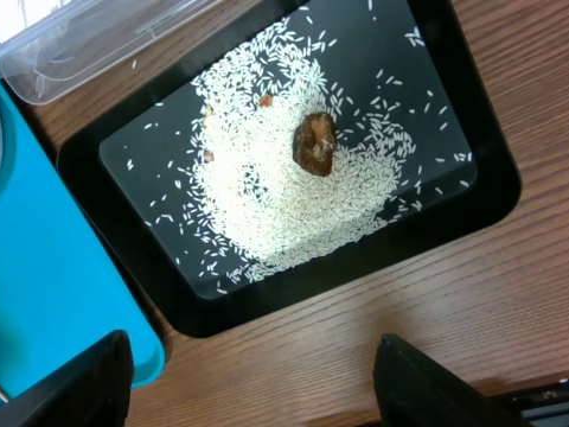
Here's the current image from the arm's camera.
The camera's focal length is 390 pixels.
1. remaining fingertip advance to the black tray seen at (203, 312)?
7.9 in
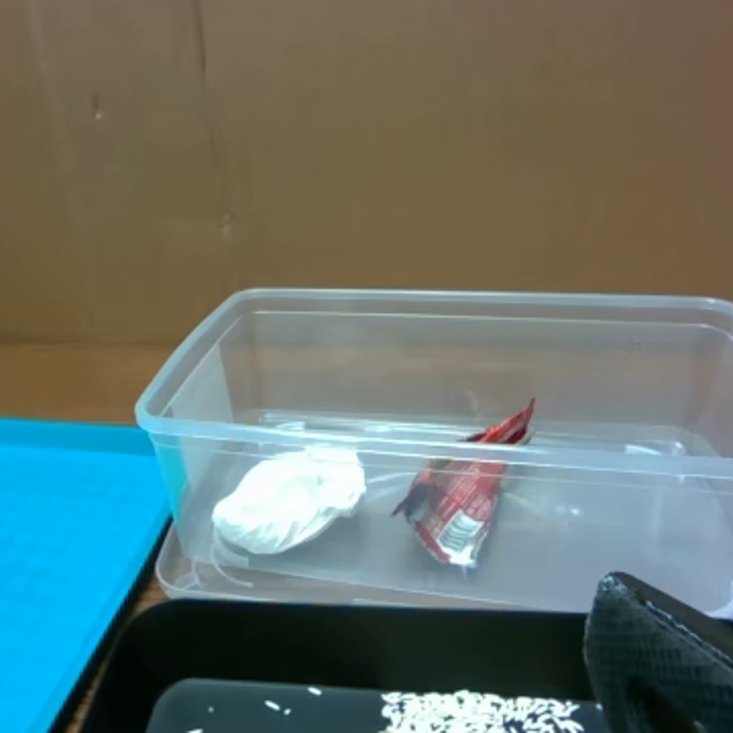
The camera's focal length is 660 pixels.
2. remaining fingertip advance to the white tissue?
9.0 in
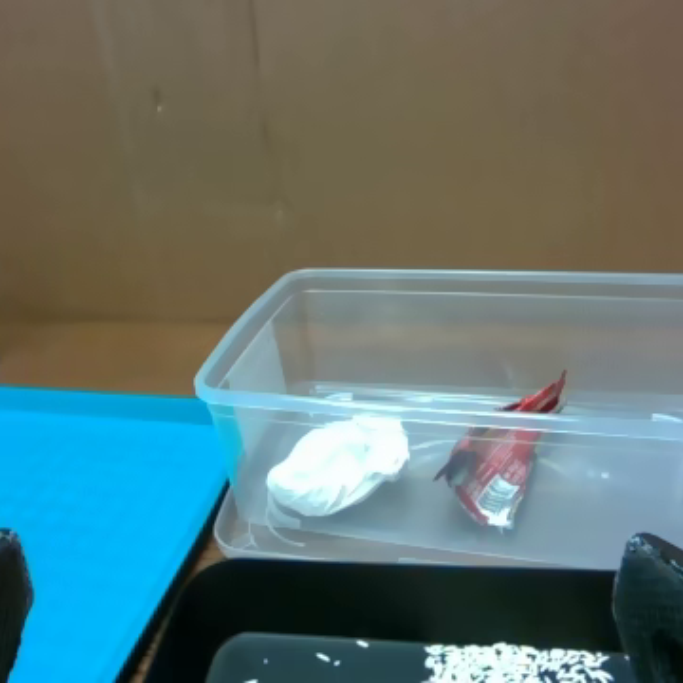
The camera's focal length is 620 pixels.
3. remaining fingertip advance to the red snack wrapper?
7.0 in
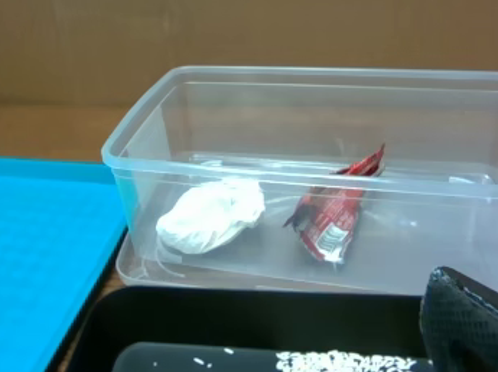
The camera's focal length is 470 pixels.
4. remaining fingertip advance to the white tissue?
9.0 in
